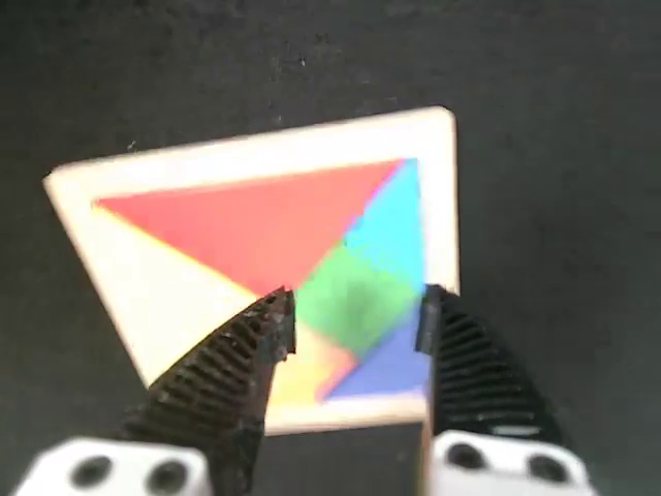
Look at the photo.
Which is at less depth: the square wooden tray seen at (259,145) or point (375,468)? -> The square wooden tray seen at (259,145)
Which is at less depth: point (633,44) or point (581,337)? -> Point (633,44)
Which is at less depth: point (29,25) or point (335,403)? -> Point (29,25)
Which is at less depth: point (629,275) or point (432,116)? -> Point (432,116)
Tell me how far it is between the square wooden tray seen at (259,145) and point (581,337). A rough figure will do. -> 15 centimetres
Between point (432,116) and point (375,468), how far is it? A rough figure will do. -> 16 centimetres
